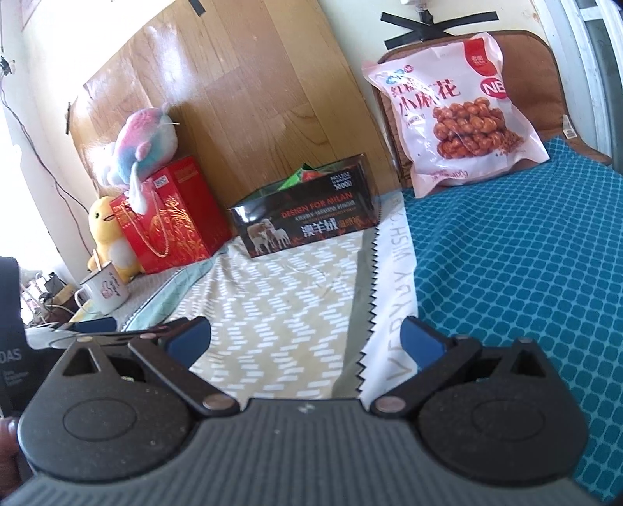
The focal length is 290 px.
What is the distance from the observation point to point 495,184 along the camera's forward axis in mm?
287

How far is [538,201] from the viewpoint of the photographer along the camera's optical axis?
0.22 meters

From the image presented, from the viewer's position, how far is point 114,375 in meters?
0.06

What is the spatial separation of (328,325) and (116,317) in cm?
41.0

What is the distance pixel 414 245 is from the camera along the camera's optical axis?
0.27m

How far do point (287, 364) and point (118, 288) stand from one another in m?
0.45

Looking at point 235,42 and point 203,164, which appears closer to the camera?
point 235,42

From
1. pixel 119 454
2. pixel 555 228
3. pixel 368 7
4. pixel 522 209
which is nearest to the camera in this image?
pixel 119 454

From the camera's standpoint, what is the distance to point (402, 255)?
0.27 meters

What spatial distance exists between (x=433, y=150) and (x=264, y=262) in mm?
268

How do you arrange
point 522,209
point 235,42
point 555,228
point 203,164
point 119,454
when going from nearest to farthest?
point 119,454
point 555,228
point 522,209
point 235,42
point 203,164

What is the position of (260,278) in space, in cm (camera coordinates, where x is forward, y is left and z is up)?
(34.6, 5.5, -3.0)

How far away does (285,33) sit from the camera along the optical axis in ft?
1.22

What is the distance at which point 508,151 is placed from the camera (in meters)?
0.28

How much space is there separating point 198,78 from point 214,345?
47.4 centimetres

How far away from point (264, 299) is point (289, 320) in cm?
5.9

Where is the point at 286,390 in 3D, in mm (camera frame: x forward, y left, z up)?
(175, 13, -89)

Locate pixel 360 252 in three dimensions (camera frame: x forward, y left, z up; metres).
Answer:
(0.305, -0.057, 0.001)

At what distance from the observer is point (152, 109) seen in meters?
0.44

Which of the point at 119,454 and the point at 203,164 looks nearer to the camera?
the point at 119,454

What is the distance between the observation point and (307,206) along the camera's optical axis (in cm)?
36.5

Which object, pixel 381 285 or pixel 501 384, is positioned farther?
pixel 381 285

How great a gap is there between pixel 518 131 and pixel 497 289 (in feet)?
0.84
